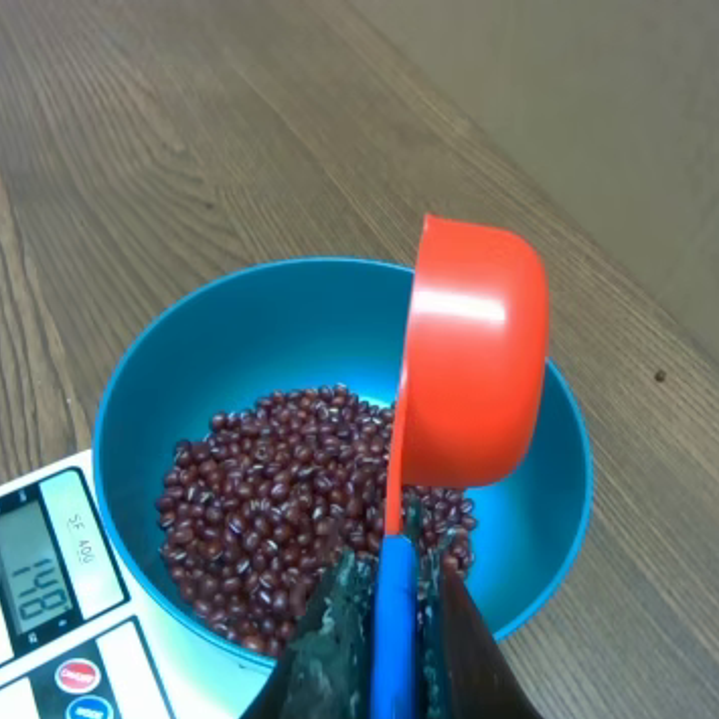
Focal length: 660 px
From the jaws, how far left or right is the blue bowl at <290, 325>? Use millimeters. Tell me briefly.
=> Should be 56 millimeters to the left.
Please give the three-axis offset from the jaws to the white scale at <69, 655>. Use millimeters. Answer in a sentence.
=> Go 127 millimeters to the left, 126 millimeters down and 100 millimeters forward.
Along the approach axis only, how far from the fingertips to the blue bowl at <290, 325>? Use millimeters. Tell me briefly.
=> The blue bowl at <290, 325>: 198 millimeters.
